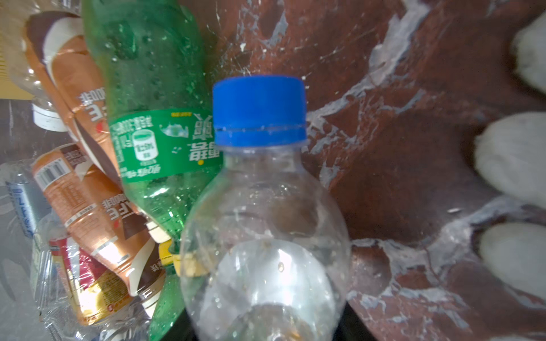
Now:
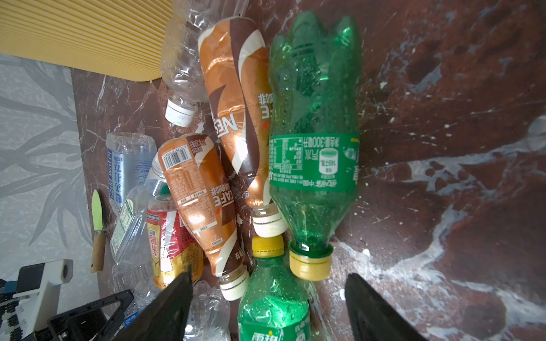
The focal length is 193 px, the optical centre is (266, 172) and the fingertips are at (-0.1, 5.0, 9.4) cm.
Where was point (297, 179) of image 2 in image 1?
[123, 172]
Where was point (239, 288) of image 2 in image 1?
[158, 301]
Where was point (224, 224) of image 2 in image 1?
[128, 236]
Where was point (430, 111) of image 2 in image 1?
[287, 65]
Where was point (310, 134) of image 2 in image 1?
[119, 119]
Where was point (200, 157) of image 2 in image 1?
[83, 168]
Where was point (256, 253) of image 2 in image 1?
[163, 261]
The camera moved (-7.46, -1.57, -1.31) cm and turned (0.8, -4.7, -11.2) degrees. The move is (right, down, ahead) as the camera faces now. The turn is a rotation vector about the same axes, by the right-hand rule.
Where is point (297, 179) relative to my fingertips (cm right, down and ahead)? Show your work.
Same point in image 1: (123, 172)
Lens distortion: small
Corrected for the turn = (123, 172) rotated by (-0.8, 4.7, 11.2) degrees = (148, 150)
Parallax in x = 148 - 297 = -149 px
Pixels from centre = 148 - 266 = -118 px
Depth = (focal length * move right - pixels from centre * move ahead) / parallax = (193 * (-7.46) - (-118) * (-1.31)) / (-149) = (-1439.78 - 154.58) / (-149) = -1594.36 / (-149) = 10.7 cm
Right of the camera = (x - centre x) * depth / focal length = (297 - 266) * 10.7 / 193 = 1.7 cm
Down from the camera = (y - centre y) * depth / focal length = (179 - 172) * 10.7 / 193 = 0.4 cm
From the fingertips = (right, down, depth) - fingertips = (1.7, 0.4, 10.7) - (-0.1, 5.0, 9.4) = (1.8, -4.6, 1.3) cm
Between the fingers? no
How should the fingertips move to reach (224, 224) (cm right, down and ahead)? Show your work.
Same point in image 1: (128, 236)
Lens distortion: small
Corrected for the turn = (128, 236) rotated by (-0.8, 4.7, 11.2) degrees = (141, 210)
Parallax in x = 141 - 224 = -83 px
Pixels from centre = 141 - 266 = -125 px
Depth = (focal length * move right - pixels from centre * move ahead) / parallax = (193 * (-7.46) - (-125) * (-1.31)) / (-83) = (-1439.78 - 163.75) / (-83) = -1603.53 / (-83) = 19.3 cm
Right of the camera: about -4.2 cm
Down from the camera: about 4.9 cm
From the fingertips = (right, down, depth) - fingertips = (-4.2, 4.9, 19.3) - (-0.1, 5.0, 9.4) = (-4.1, -0.1, 9.9) cm
Between the fingers? no
